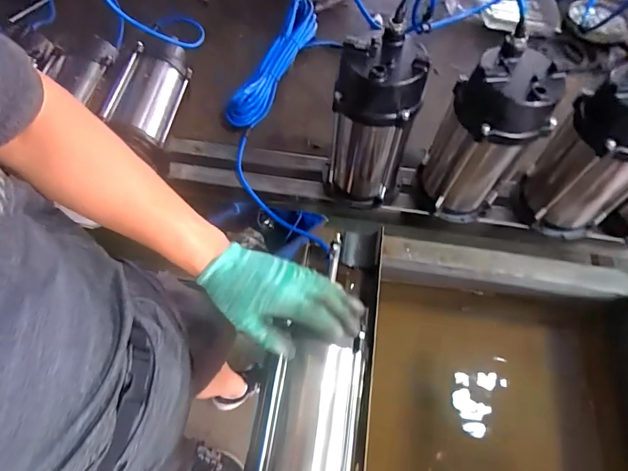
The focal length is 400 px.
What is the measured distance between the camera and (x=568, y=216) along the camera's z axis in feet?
2.17

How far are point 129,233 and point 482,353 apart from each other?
67.2 cm

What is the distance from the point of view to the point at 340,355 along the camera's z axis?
0.48m

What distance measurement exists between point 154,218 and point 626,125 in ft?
1.91

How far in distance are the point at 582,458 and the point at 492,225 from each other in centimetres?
41.8

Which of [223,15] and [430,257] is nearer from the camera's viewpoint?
[430,257]

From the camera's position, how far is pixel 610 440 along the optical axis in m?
0.66

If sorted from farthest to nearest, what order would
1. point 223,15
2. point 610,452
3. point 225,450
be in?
1. point 225,450
2. point 223,15
3. point 610,452

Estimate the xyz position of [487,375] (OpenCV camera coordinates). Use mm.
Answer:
(329, 270, 759)

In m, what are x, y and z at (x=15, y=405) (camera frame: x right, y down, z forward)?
(-0.191, 0.109, 0.240)

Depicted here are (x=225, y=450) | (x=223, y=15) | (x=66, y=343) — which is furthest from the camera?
(x=225, y=450)

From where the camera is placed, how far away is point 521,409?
0.73 metres

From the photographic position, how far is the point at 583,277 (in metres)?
0.66

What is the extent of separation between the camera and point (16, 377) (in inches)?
9.52

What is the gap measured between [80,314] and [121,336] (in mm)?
59

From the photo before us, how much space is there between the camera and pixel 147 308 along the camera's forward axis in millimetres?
450

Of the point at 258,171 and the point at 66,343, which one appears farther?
the point at 258,171

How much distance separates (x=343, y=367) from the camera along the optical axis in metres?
0.48

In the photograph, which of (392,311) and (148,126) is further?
(392,311)

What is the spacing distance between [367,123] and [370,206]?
0.18 m

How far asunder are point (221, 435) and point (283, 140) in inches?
36.21

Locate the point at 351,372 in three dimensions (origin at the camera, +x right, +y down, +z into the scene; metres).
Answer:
(0.045, 0.168, 0.480)

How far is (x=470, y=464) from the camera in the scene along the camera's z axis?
2.352 feet
